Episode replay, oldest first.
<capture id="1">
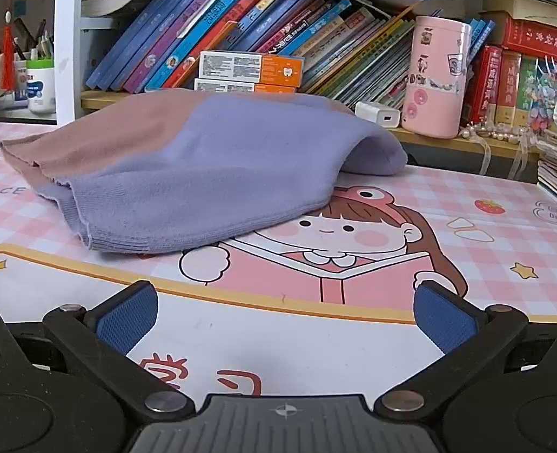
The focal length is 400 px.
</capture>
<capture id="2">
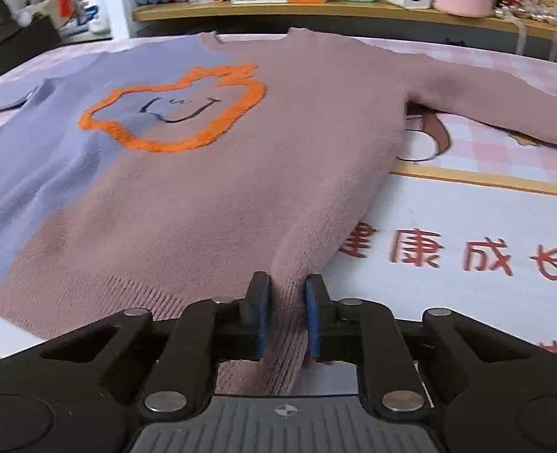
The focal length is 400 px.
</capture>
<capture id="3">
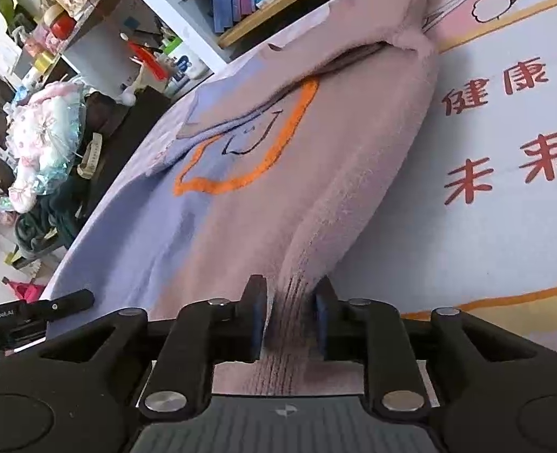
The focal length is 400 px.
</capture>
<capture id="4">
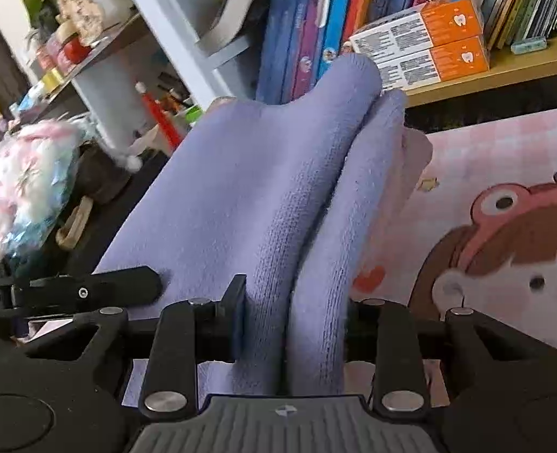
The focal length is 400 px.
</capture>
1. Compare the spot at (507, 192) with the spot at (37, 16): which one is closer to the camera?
The spot at (507, 192).
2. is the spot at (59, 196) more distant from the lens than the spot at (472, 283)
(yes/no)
Yes.
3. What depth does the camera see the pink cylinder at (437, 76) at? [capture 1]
47.6 centimeters.
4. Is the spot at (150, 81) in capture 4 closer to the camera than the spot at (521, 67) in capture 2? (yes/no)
No.
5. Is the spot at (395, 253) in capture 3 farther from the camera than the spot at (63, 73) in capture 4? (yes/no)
No.
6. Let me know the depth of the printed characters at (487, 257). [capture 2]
18.3 centimeters.
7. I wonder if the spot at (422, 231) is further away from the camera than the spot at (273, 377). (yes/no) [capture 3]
Yes.
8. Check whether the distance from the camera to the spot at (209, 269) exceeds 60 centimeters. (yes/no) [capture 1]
No.
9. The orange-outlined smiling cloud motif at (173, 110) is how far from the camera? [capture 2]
32.3 centimeters.
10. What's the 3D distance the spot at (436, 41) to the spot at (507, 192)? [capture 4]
18.8 centimeters.
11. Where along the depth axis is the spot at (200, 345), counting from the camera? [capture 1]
20.6 centimeters.
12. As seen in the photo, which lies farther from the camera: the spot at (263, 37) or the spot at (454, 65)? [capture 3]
The spot at (263, 37).
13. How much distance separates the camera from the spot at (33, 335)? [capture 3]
32.0 centimeters.
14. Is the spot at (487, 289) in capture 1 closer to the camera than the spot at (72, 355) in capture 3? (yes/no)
No.
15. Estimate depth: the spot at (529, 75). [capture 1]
51.3 centimeters.
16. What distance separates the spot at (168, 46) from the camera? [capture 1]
57.7 centimeters.
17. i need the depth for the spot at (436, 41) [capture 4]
36.1 centimeters.
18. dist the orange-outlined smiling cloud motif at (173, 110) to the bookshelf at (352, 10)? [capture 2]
33.0 centimeters.
